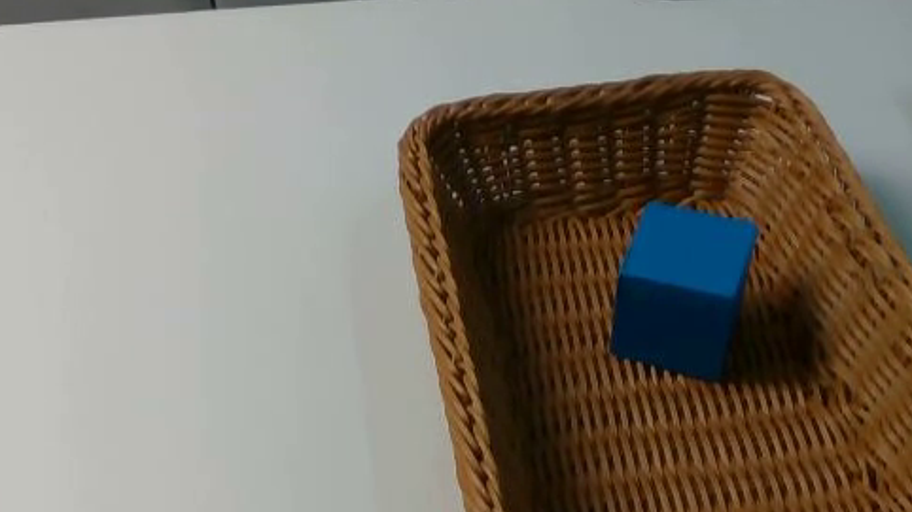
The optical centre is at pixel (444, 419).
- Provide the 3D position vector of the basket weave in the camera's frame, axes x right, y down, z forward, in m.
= (0.083, 0.035, 0.466)
